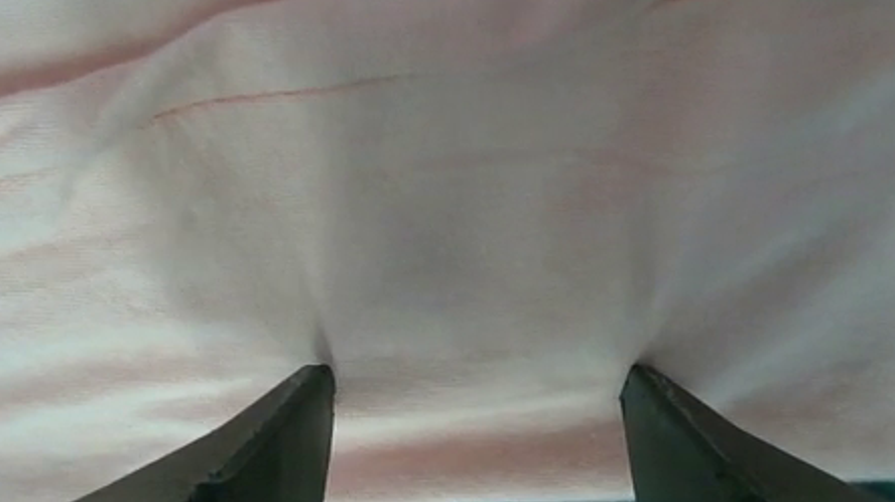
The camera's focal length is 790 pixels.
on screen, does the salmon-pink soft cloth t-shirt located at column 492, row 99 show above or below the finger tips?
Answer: above
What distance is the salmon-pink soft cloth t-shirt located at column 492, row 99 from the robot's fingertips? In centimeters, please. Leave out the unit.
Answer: 5.8
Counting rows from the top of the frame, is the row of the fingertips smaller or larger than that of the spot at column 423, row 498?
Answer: smaller
